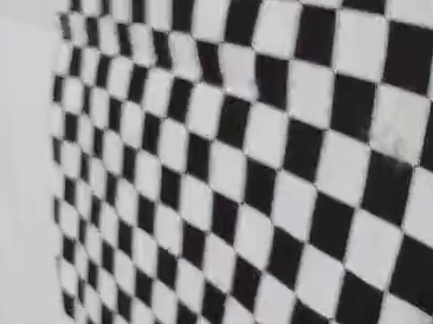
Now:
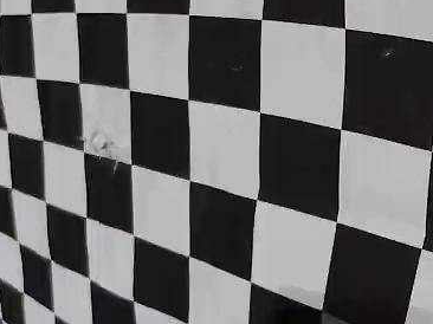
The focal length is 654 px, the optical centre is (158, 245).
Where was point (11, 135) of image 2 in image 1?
[291, 119]
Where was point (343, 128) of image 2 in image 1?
out of view
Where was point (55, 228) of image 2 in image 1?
[319, 214]
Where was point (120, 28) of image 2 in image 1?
[427, 43]
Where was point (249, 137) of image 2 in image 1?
out of view
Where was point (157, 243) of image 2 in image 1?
[425, 241]
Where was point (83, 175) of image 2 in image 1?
[365, 169]
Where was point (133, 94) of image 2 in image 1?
[432, 104]
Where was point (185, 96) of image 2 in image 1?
out of view
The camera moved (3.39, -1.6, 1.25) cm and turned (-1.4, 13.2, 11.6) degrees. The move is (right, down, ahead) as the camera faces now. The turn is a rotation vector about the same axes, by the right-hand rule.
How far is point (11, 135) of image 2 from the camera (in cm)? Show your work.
Same point in image 1: (291, 119)
Lens distortion: too large to triangulate
Depth ≈ 20.6 cm
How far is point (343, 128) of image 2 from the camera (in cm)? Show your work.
Same point in image 1: out of view, so can't triangulate
Depth ≈ 12.2 cm
